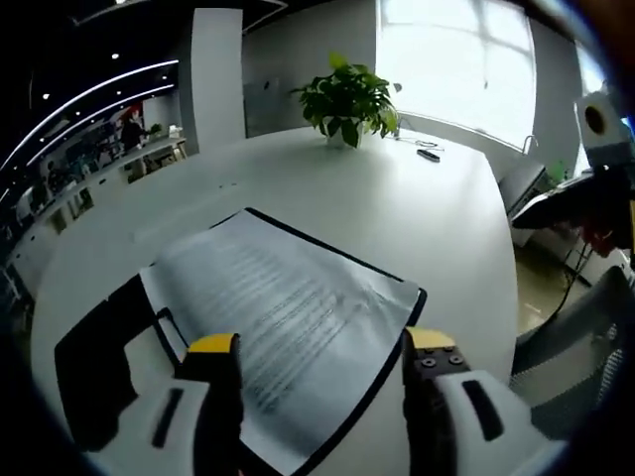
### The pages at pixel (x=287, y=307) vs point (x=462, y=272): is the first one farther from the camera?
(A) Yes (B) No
B

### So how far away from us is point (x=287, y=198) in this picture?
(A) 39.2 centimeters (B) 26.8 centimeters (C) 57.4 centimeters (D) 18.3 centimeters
A

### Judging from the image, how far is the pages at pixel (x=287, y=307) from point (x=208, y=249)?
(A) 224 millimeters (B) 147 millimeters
B

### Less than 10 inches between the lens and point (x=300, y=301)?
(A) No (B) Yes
B

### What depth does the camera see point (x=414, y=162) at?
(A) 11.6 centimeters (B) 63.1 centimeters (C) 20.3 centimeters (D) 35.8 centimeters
B

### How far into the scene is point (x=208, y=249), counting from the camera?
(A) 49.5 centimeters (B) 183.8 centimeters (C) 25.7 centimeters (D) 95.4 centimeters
C

